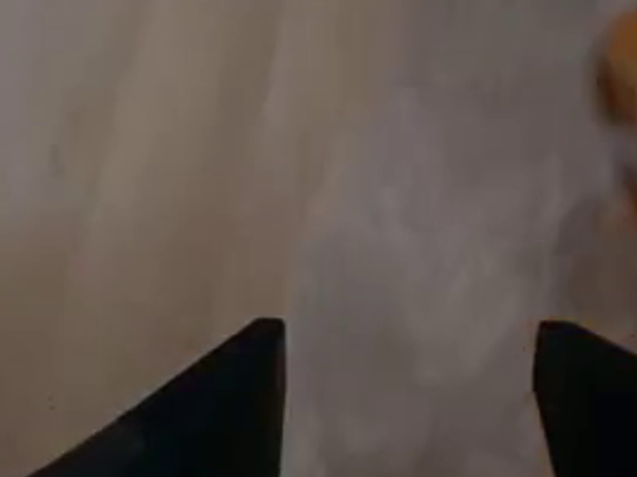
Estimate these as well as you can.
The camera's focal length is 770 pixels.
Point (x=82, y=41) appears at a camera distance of 24 cm.
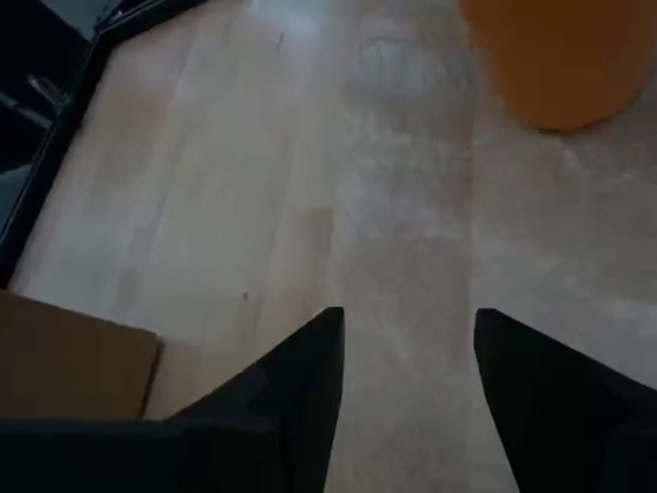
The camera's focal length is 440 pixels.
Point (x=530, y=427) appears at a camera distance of 8 cm.
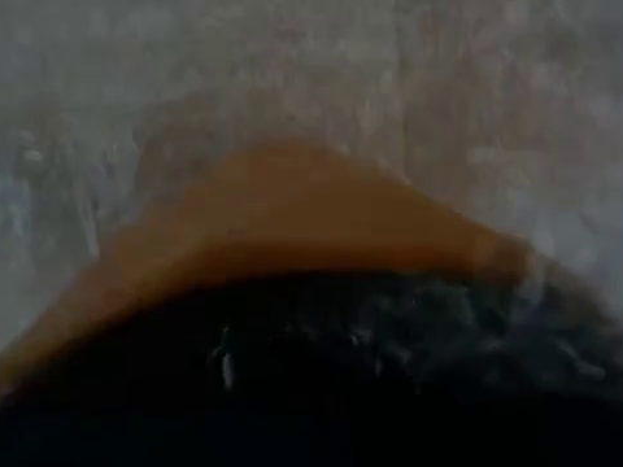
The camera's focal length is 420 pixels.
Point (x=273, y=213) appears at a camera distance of 12 cm.
